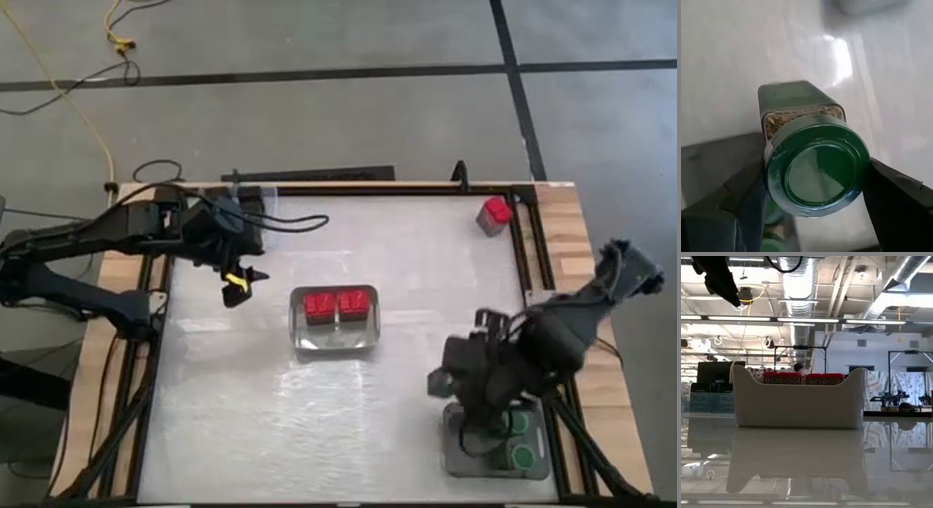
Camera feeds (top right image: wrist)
Q1. How far must I translate sideways so my jaws align with the green round-capped spice jar seen at x=805, y=133? Use a full sentence.
A1. Compared with the fingertips, the green round-capped spice jar seen at x=805, y=133 sits off to the side by 6 mm to the left.

Q2. what is distance of the green round-capped spice jar seen at x=805, y=133 to the camera
Use a full sentence.
A2. The range from the camera to the green round-capped spice jar seen at x=805, y=133 is 91 mm.

